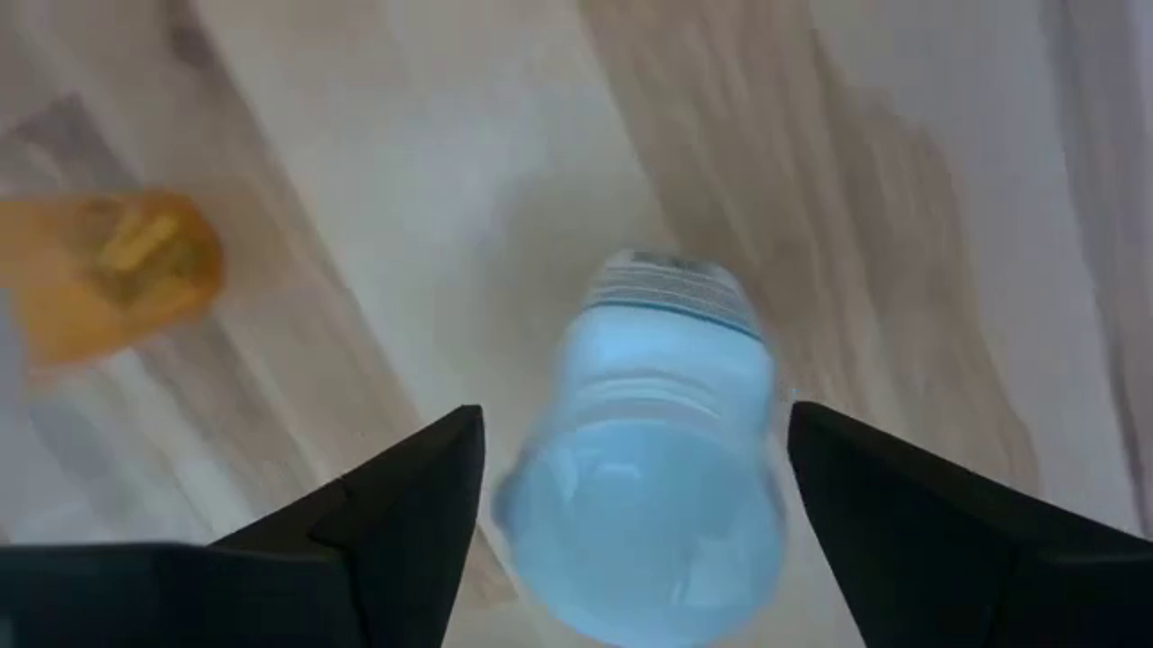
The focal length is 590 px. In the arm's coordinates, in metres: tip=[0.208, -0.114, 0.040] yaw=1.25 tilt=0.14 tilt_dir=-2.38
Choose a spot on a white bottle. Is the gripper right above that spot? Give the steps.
White bottle: at (647, 472)
Going straight down, the gripper lands at: (636, 431)
Error right in the picture: about 0.002 m
Error up in the picture: about 0.011 m (as if seen from straight overhead; perspective puts the point's pixel below the landing spot)
Picture right, in the arm's axes = (cos(yaw), sin(yaw)) = (cos(1.25), sin(1.25)) = (0.315, 0.949)
Picture up, in the arm's axes = (-sin(yaw), cos(yaw)) = (-0.949, 0.315)
Move = error right * picture right + error up * picture up = 0.002 * (0.315, 0.949) + 0.011 * (-0.949, 0.315) = (-0.010, 0.005) m
New position = tip + move = (0.208, -0.114) + (-0.010, 0.005) = (0.198, -0.109) m
Length of the move = sqrt((-0.010)^2 + 0.005^2) = 0.011 m
Lined up (within 0.02 m)? 0.011 < 0.02, so yes
